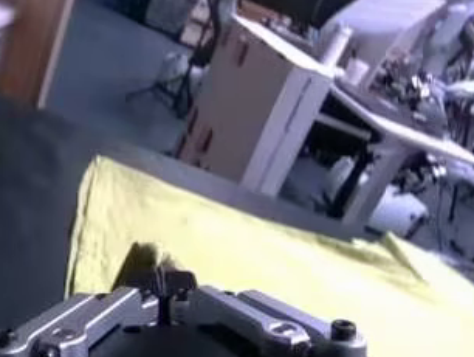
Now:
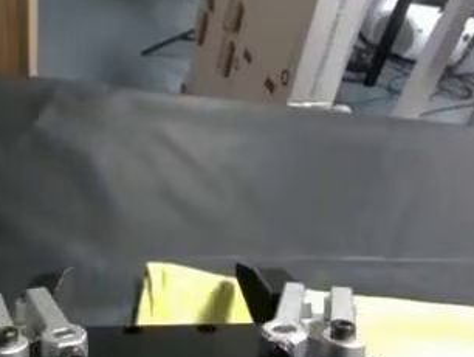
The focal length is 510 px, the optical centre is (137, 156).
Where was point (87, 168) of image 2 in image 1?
[51, 151]
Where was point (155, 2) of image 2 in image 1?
[153, 122]
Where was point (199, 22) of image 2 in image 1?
[179, 141]
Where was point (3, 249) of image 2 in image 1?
out of view
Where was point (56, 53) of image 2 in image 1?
hidden
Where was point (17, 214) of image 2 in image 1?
[8, 157]
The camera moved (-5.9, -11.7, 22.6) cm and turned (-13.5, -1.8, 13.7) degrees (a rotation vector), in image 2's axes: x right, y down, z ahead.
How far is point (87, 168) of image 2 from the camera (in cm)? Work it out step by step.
In image 1: (51, 151)
Lens distortion: small
Corrected for the turn = (51, 151) rotated by (13.5, 1.8, -13.7) degrees = (52, 49)
Parallax in y = 49 - 168 = -119 px
Pixels from centre = 49 - 156 = -107 px
Depth = (focal length · move down - pixels from centre · move ahead) / parallax = (510 · (-11.7) - (-107) · 22.6) / (-119) = (-5967 - (-2418.2)) / (-119) = -3548.8 / (-119) = 29.8 cm
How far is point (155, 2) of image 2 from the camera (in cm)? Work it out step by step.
In image 1: (153, 122)
Lens distortion: small
Corrected for the turn = (153, 122) rotated by (13.5, 1.8, -13.7) degrees = (146, -7)
Parallax in x = 146 - 155 = -9 px, too small to triangulate
Estimated depth ≈ 284.6 cm
